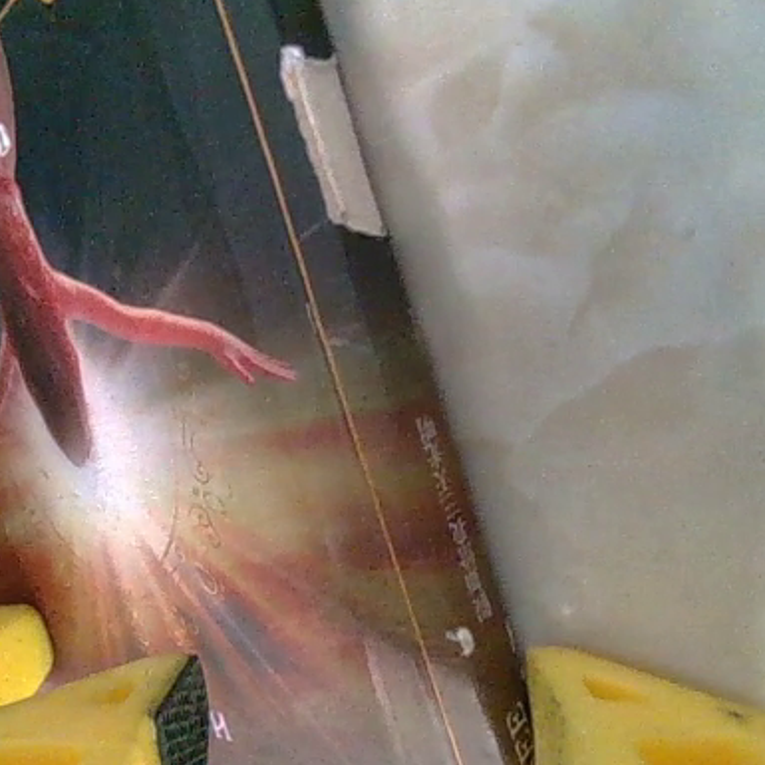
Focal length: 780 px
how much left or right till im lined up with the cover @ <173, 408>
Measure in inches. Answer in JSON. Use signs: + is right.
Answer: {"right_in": -1.0}
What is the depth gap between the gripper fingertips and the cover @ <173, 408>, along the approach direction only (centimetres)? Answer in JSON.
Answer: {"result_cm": 3.3}
